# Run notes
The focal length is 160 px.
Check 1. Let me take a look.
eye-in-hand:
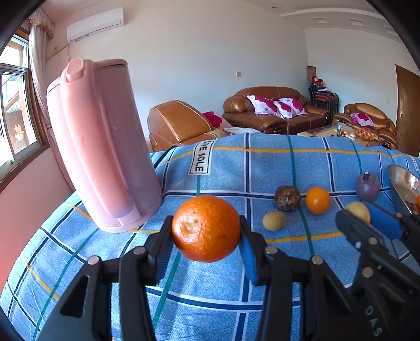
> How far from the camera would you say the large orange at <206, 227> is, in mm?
90 mm
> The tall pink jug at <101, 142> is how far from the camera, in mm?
102 mm
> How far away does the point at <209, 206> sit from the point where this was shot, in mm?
97 mm
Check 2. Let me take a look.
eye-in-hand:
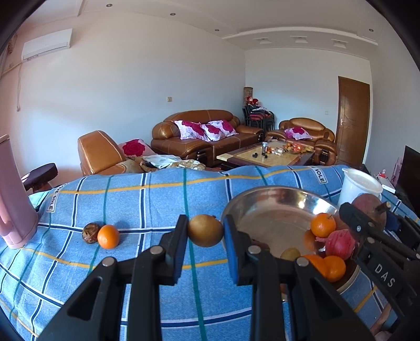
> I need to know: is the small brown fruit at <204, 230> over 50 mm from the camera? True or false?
true
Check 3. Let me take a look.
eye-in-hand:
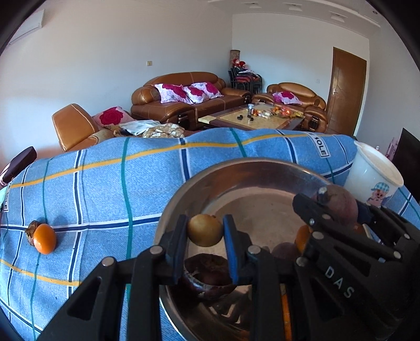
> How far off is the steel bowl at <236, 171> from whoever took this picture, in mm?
188 mm
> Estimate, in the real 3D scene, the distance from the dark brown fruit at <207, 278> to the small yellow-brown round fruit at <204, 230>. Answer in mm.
34 mm
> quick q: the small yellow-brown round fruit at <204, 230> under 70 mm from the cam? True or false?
false
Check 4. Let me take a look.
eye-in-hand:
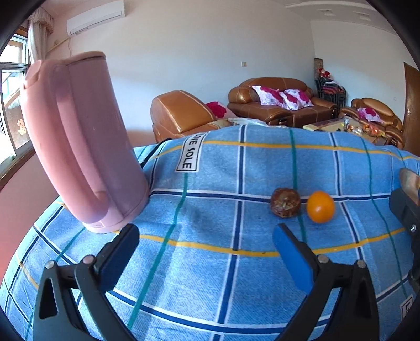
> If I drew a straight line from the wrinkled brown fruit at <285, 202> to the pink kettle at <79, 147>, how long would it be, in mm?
230 mm
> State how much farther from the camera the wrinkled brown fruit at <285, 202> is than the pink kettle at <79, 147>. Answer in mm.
50 mm
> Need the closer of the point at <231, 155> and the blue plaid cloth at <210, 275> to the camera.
the blue plaid cloth at <210, 275>
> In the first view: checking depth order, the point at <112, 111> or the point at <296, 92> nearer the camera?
the point at <112, 111>
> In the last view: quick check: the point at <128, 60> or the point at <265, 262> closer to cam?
the point at <265, 262>
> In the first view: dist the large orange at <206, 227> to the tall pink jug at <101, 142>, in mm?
99 mm
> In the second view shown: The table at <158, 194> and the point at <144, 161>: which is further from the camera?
the point at <144, 161>
